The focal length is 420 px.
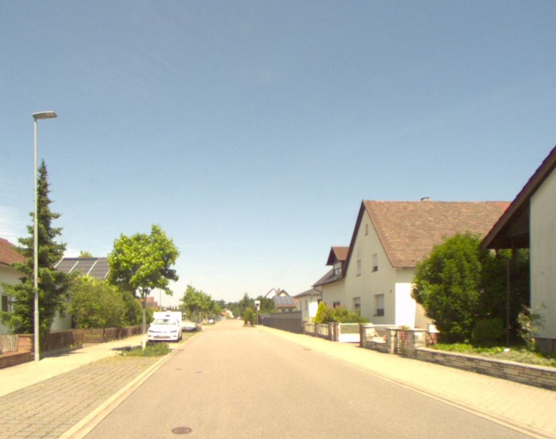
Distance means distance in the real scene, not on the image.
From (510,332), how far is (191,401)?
1407 cm

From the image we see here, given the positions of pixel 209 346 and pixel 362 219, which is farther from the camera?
pixel 362 219

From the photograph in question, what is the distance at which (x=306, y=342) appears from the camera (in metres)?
21.7

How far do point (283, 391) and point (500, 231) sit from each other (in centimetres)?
1254

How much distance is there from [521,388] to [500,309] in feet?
36.6

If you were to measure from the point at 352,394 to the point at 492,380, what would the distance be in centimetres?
381

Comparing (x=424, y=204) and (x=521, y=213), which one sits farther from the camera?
(x=424, y=204)

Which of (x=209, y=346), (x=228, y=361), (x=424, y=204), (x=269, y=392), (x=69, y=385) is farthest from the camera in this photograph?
(x=424, y=204)

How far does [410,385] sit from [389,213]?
837 inches

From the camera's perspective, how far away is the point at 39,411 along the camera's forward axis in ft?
20.6

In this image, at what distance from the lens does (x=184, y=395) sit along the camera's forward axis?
316 inches

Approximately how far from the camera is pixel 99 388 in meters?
8.63

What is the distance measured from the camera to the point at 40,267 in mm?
13290

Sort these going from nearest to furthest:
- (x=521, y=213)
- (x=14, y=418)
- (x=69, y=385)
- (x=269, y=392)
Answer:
(x=14, y=418) < (x=269, y=392) < (x=69, y=385) < (x=521, y=213)

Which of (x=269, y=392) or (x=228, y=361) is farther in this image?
(x=228, y=361)

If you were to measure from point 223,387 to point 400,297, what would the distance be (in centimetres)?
1873

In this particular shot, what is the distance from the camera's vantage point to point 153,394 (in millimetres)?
8189

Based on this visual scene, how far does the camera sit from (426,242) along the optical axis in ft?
90.5

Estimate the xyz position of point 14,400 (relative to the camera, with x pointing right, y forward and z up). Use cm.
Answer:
(-505, 696, -336)

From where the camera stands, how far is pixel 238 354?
1535 centimetres

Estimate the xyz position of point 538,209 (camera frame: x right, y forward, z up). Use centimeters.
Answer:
(843, 1616, 9)

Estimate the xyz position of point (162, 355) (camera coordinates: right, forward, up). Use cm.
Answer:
(-451, 1544, -520)

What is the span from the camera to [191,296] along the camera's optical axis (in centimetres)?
4092
